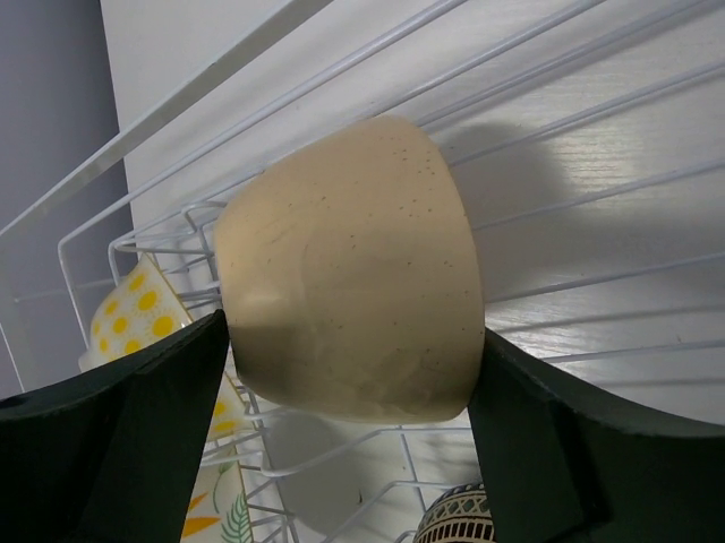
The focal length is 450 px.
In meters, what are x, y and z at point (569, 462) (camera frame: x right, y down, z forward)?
(0.034, 0.030, 0.071)

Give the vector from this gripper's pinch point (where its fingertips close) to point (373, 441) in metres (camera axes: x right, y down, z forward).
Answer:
(0.014, 0.086, 0.124)

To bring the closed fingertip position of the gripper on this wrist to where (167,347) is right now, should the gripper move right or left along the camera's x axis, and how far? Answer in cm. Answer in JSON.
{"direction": "left", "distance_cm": 4.2}

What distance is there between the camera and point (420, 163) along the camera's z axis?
0.108 meters

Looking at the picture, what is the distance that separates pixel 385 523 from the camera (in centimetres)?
28.2

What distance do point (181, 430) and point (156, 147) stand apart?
27.8cm

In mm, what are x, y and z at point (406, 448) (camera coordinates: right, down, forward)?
(27, 102, 260)

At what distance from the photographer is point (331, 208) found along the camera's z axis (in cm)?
10.7

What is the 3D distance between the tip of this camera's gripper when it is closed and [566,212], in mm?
109

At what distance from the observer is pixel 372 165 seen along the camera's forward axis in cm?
11.0

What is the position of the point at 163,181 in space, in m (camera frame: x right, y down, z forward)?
(-0.149, -0.070, 0.333)

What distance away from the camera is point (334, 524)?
31.0 centimetres

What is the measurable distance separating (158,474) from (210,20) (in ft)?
0.891

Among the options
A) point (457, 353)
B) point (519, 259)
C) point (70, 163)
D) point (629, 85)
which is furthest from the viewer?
point (70, 163)

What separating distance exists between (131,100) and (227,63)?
26.1 cm

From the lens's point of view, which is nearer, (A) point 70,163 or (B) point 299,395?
(B) point 299,395

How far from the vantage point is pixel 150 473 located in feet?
0.314

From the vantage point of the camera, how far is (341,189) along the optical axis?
109 mm

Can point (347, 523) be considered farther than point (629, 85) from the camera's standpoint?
Yes

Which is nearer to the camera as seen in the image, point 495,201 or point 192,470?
point 192,470

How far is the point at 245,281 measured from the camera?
0.114 m

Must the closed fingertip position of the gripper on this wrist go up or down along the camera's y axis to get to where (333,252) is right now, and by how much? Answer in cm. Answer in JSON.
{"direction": "up", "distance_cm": 2.3}

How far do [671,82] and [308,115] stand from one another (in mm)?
168

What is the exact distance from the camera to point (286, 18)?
4.32 inches

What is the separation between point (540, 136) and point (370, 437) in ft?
0.639

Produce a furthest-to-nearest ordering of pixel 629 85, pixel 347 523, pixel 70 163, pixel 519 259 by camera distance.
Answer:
pixel 70 163 → pixel 347 523 → pixel 519 259 → pixel 629 85

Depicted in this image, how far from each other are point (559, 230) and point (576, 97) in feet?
0.175
